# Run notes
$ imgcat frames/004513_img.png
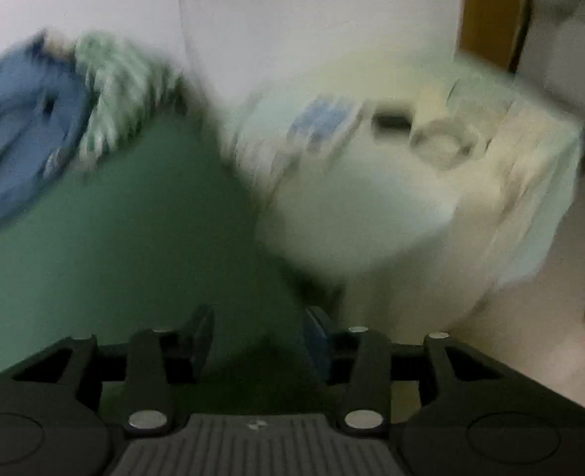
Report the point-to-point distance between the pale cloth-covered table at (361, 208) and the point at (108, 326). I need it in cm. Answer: 35.0 cm
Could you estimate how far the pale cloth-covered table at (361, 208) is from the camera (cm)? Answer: 48.1 cm
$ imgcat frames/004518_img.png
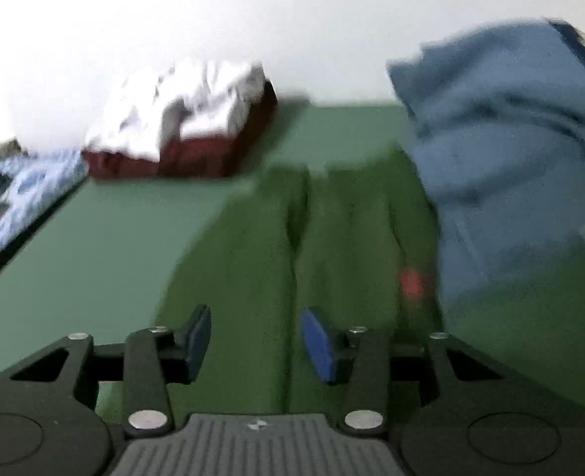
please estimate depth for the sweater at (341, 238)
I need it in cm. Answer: 27.3 cm
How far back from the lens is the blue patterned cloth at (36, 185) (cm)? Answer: 57.7 cm
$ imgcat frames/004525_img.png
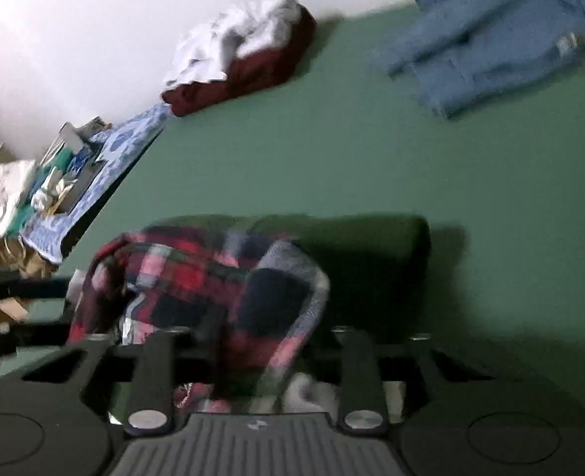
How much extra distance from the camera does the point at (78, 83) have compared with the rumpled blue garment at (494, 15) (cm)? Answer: 64.6 cm
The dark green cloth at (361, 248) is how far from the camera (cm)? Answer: 18.4 cm
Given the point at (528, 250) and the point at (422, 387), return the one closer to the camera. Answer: the point at (422, 387)
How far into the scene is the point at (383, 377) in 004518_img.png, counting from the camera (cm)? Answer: 7.3 cm
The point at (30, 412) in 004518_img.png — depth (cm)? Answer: 4.8 cm
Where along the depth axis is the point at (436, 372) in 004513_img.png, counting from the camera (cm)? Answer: 7.2 cm
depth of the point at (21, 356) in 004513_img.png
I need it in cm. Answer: 20.5 cm
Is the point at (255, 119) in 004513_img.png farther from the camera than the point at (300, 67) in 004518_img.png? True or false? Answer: true
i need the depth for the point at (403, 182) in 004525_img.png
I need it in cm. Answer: 26.8 cm
